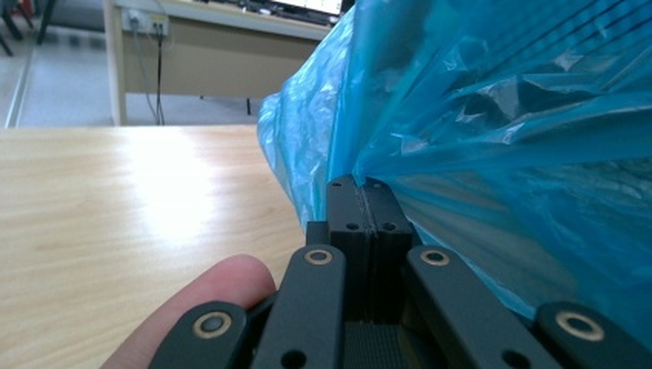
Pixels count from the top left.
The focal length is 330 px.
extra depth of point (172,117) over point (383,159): 6.5 ft.
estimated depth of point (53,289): 0.8 ft.
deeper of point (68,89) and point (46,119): Point (68,89).
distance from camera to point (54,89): 6.8 ft.
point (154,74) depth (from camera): 4.7 ft.
